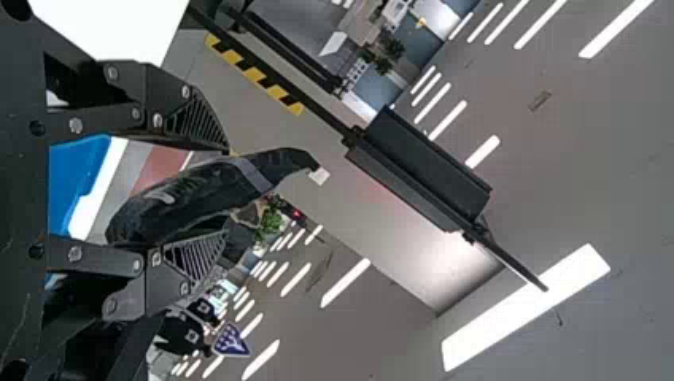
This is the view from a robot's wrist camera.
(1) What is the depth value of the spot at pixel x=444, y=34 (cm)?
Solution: roughly 804 cm
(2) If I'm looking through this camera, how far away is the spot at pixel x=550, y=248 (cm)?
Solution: roughly 218 cm
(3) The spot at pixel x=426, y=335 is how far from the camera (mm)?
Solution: roughly 2600 mm
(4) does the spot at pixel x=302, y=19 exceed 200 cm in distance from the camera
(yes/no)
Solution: yes
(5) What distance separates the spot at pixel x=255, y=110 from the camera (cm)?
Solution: roughly 222 cm
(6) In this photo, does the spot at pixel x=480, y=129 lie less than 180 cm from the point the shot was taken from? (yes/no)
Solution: no
